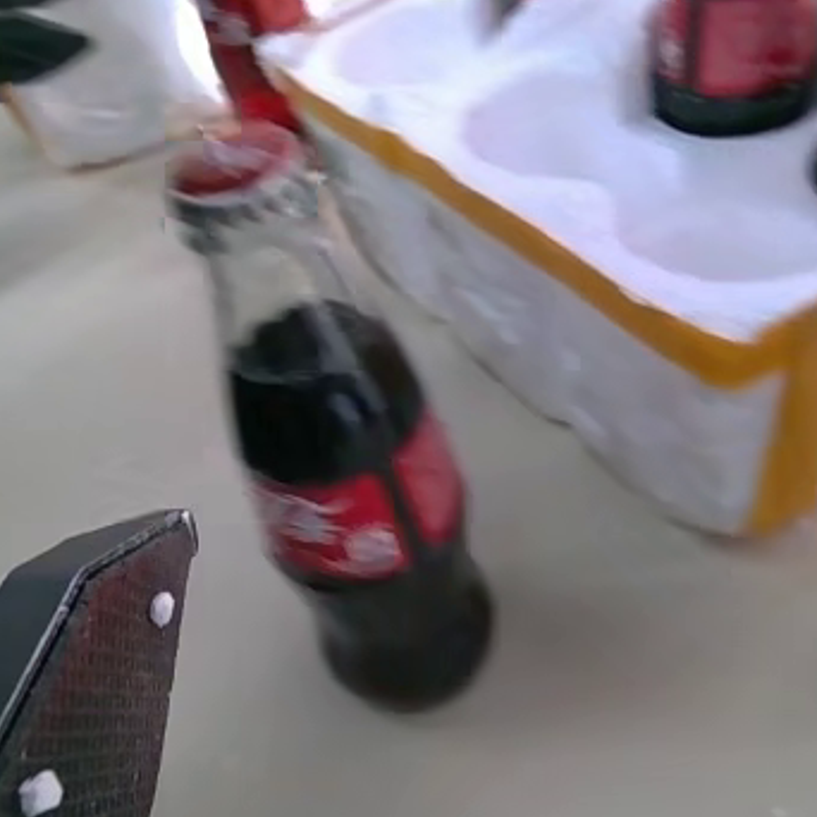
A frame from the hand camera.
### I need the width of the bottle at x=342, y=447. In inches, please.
1.8in

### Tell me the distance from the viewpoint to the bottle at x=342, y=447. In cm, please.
21.0cm

